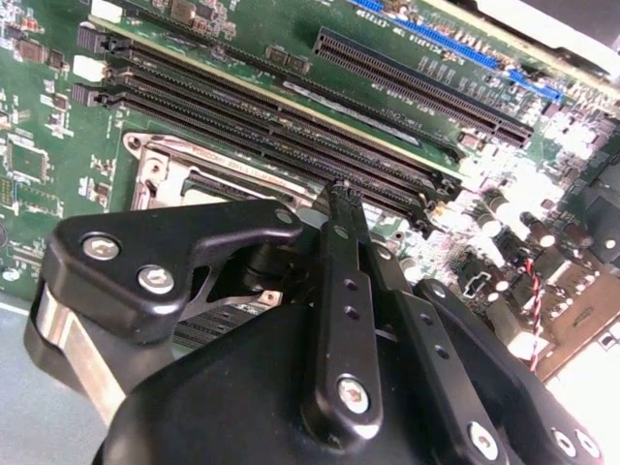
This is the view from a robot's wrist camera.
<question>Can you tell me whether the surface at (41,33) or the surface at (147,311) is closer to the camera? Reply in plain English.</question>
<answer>The surface at (147,311) is closer.</answer>
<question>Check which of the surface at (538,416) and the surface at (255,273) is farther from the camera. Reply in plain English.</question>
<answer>The surface at (255,273) is the more distant one.</answer>
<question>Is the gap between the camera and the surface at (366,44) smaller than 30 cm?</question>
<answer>yep</answer>
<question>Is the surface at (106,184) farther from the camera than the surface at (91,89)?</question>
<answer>yep</answer>
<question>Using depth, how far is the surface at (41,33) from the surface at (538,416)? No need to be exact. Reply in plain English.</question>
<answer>roughly 20 cm</answer>
